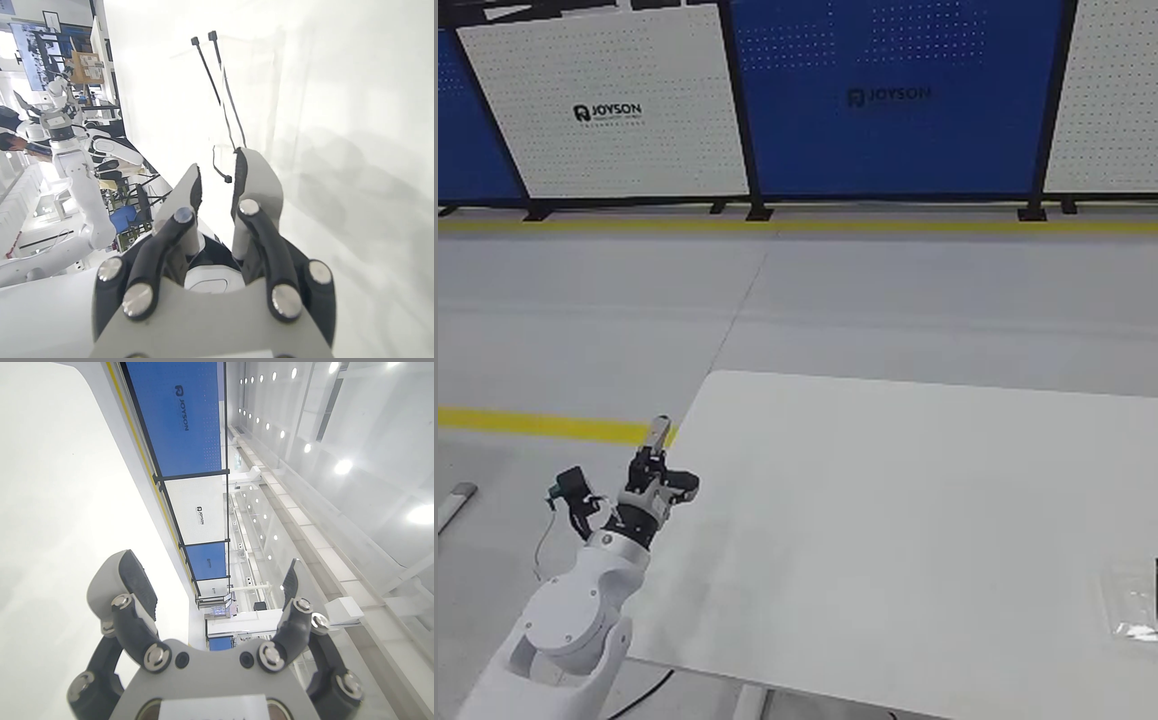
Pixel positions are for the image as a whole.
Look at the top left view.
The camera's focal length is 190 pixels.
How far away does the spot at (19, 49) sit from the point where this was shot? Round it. 3.2 m.
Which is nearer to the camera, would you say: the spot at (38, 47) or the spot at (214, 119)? The spot at (214, 119).
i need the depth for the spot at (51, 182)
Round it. 4.6 m.
